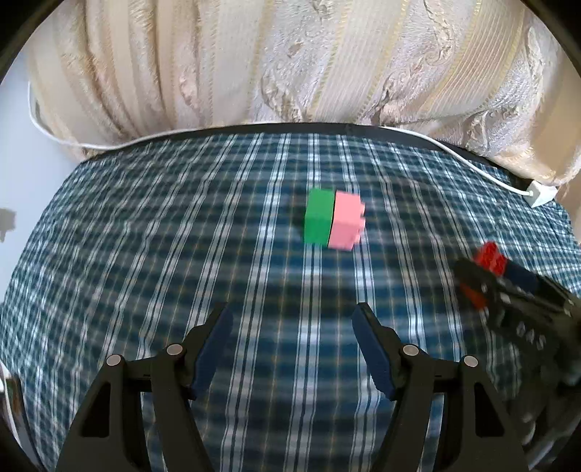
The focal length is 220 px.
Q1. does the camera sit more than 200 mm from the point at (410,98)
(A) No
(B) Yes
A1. B

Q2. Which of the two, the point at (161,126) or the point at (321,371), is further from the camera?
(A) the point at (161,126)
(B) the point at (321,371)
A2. A

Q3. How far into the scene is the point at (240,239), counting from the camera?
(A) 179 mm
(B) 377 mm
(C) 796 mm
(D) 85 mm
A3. A

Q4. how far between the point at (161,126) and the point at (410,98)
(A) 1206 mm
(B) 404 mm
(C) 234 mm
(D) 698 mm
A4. B

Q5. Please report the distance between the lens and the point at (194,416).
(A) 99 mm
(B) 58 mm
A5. A

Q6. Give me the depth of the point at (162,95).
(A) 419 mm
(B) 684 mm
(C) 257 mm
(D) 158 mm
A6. C

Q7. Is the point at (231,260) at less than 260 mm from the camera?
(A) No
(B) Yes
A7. B

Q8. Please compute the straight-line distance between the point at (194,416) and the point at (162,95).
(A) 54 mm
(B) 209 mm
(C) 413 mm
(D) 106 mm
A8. C

